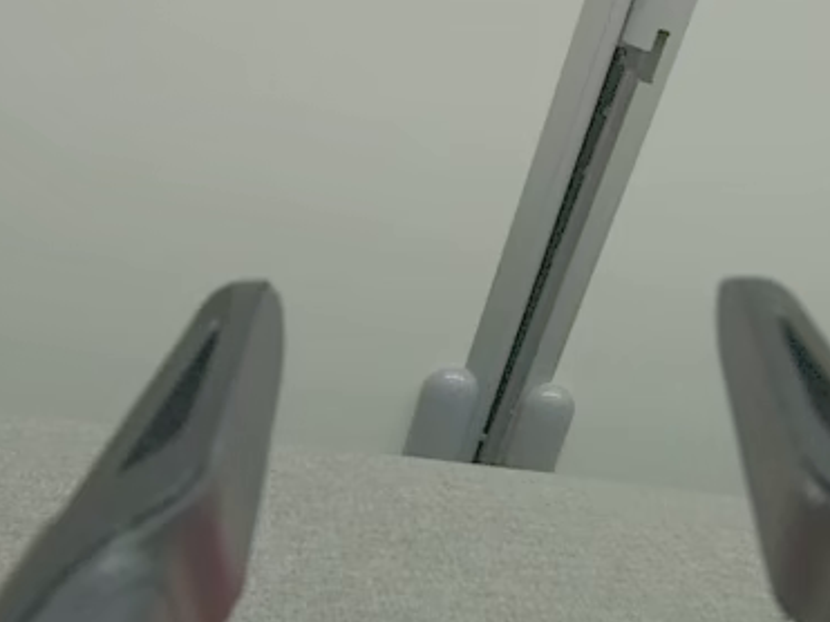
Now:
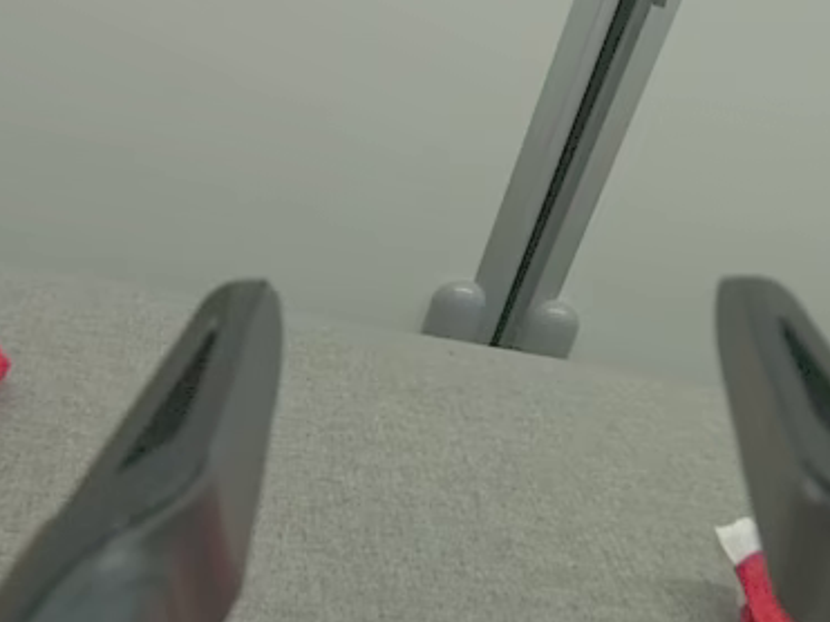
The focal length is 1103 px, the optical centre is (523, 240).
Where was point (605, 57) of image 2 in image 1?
[592, 134]
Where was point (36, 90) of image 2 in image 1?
[3, 194]
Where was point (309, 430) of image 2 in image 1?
[298, 605]
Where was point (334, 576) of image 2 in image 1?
out of view
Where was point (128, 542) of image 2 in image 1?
on the gripper
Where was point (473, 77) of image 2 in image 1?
[457, 161]
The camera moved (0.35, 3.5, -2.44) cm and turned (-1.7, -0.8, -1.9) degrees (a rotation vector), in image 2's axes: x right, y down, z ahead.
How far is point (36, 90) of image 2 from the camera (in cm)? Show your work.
Match in image 1: (3, 194)
Lens distortion: small
Without the rotation = (3, 194) rotated by (1.7, 0.8, 1.9) degrees = (23, 145)
Parallax in y = 145 - 90 = 55 px
Pixels from centre = 145 - 240 = -95 px
Depth = (focal length * move down - pixels from centre * move ahead) / parallax = (1103 * 3.5 - (-95) * (-2.44)) / 55 = (3860.5 - 231.8) / 55 = 3628.7 / 55 = 66.0 cm
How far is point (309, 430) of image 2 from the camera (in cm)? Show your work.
Match in image 1: (298, 605)
Lens distortion: small
Without the rotation = (298, 605) rotated by (1.7, 0.8, 1.9) degrees = (305, 561)
Parallax in y = 561 - 430 = 131 px
Pixels from centre = 561 - 240 = 321 px
Depth = (focal length * move down - pixels from centre * move ahead) / parallax = (1103 * 3.5 - 321 * (-2.44)) / 131 = (3860.5 - (-783.24)) / 131 = 4643.74 / 131 = 35.4 cm
